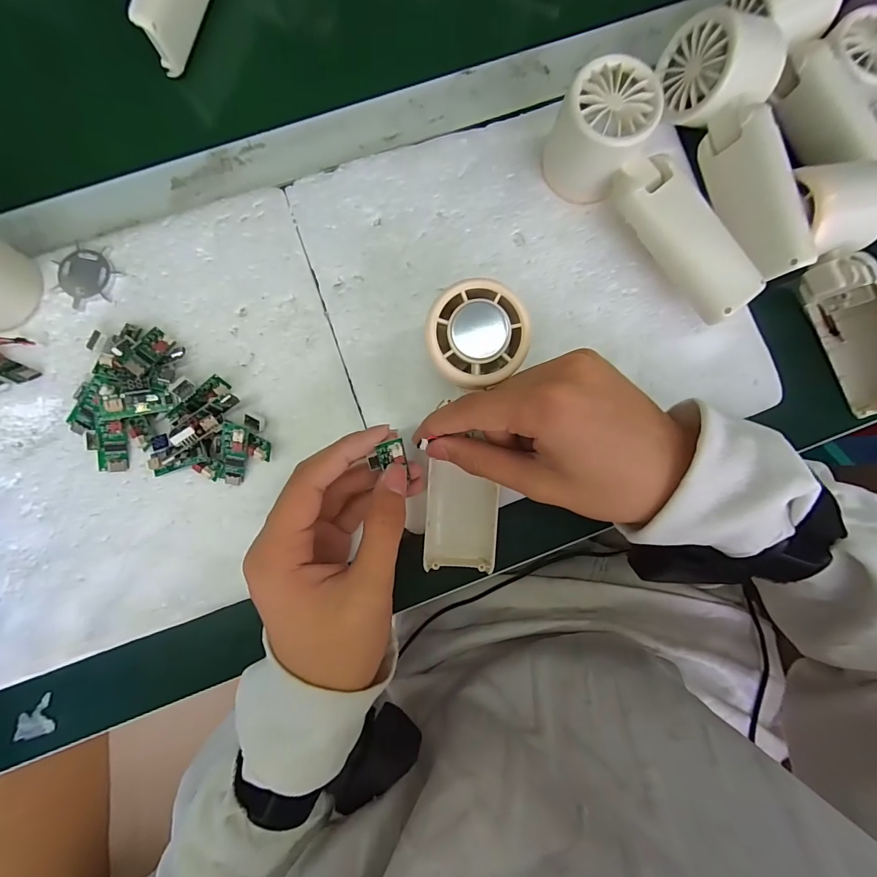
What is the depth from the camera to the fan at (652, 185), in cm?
25.5
